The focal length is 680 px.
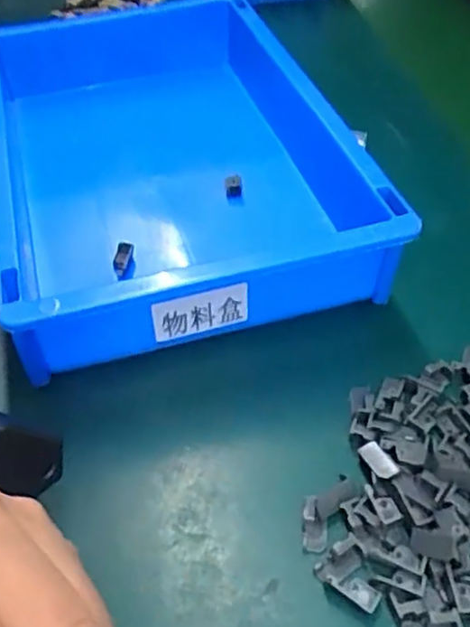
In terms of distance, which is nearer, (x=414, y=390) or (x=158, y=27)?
(x=414, y=390)

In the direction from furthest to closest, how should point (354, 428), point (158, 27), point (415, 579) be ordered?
point (158, 27), point (354, 428), point (415, 579)

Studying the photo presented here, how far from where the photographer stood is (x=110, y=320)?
322 mm

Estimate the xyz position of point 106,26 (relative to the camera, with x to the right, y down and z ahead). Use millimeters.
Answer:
(-104, -234, 534)

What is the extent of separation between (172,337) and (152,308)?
0.085 ft

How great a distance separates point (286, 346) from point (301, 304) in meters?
0.027

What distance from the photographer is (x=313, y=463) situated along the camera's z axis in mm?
330

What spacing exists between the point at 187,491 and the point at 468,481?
0.126 metres

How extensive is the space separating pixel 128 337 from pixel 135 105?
26.3cm

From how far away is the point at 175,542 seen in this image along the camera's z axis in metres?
0.303

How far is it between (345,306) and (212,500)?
132 mm

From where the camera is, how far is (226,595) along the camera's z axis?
290 mm

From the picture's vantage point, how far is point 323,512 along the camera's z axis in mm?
308

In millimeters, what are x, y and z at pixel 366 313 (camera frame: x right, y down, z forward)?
(73, -1, 385)

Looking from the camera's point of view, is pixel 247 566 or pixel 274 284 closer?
pixel 247 566

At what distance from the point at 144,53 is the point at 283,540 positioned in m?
0.405

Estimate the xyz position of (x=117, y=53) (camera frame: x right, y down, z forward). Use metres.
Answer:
(-0.098, -0.217, 0.549)

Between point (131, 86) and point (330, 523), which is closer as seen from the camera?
point (330, 523)

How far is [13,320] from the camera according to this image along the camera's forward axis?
300 millimetres

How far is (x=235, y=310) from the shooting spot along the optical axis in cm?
35.6

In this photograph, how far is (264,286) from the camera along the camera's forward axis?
1.117 feet

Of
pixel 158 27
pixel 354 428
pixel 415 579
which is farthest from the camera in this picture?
pixel 158 27

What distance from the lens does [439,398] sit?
13.51 inches
